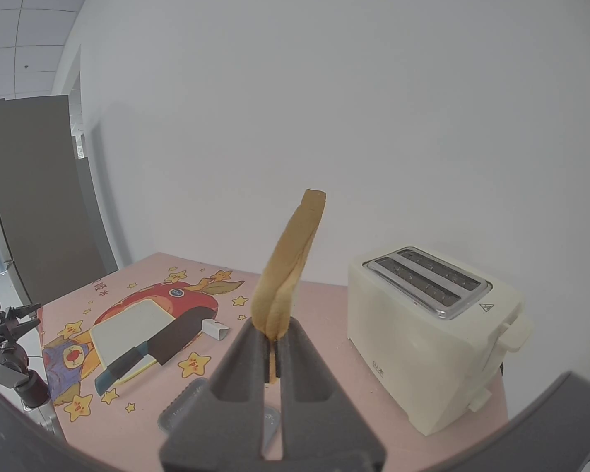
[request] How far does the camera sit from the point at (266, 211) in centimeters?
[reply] 55.7 centimetres from the camera.
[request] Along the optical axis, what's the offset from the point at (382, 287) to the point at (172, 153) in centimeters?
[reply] Looks like 38.5 centimetres.
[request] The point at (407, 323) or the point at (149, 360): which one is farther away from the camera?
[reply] The point at (149, 360) lies farther out.
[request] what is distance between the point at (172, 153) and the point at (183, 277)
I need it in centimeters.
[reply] About 43.4 centimetres, straight-line.
